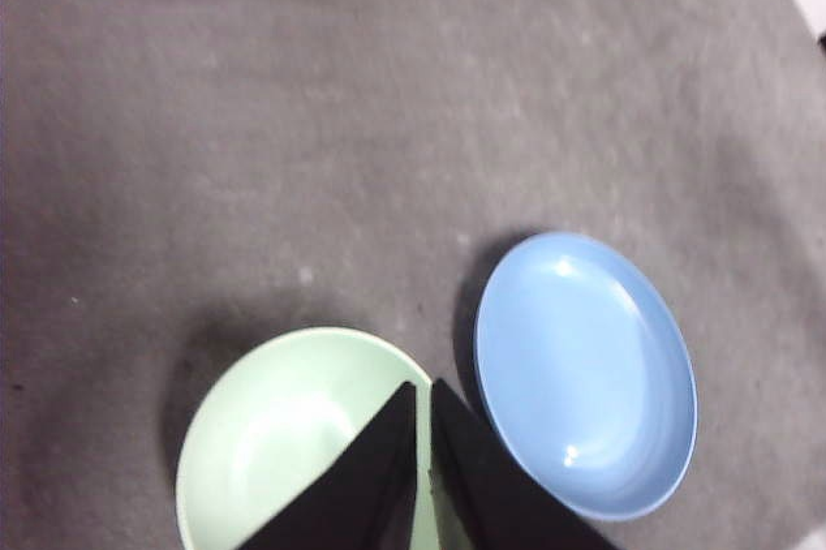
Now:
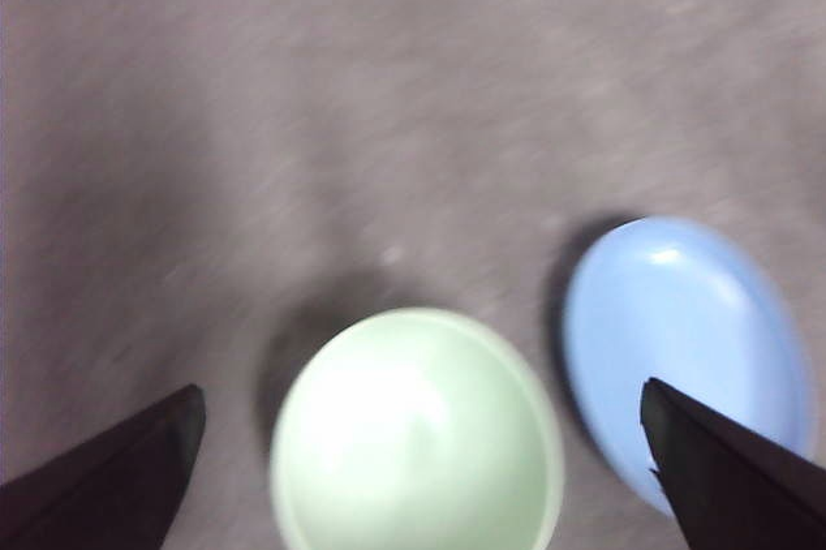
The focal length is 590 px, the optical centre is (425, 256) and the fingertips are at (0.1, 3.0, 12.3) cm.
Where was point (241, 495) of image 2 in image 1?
[147, 527]
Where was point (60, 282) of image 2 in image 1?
out of view
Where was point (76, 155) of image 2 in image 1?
out of view
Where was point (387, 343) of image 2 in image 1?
[296, 362]
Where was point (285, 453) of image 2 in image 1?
[190, 479]
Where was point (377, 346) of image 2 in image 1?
[285, 365]
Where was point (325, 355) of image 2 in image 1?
[230, 376]
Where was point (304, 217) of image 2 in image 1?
[215, 238]
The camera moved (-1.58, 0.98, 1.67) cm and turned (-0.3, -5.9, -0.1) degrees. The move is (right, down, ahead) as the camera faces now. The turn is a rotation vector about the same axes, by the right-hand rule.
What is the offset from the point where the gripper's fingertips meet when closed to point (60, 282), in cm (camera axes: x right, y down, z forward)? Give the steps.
In image 1: out of view, so can't triangulate
Estimated depth ≈ 28.2 cm
Right of the camera ≈ -17.3 cm
Down from the camera ≈ 1.2 cm
Offset = (right, down, depth) - fingertips = (-17.3, 1.2, 28.2) - (0.1, 3.0, 12.3) = (-17.4, -1.8, 15.9) cm
Between the fingers? no
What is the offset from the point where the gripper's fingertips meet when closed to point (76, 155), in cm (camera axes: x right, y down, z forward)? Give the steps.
In image 1: out of view, so can't triangulate
Estimated depth ≈ 30.3 cm
Right of the camera ≈ -17.8 cm
Down from the camera ≈ -5.1 cm
Offset = (right, down, depth) - fingertips = (-17.8, -5.1, 30.3) - (0.1, 3.0, 12.3) = (-17.9, -8.1, 18.0) cm
Between the fingers? no
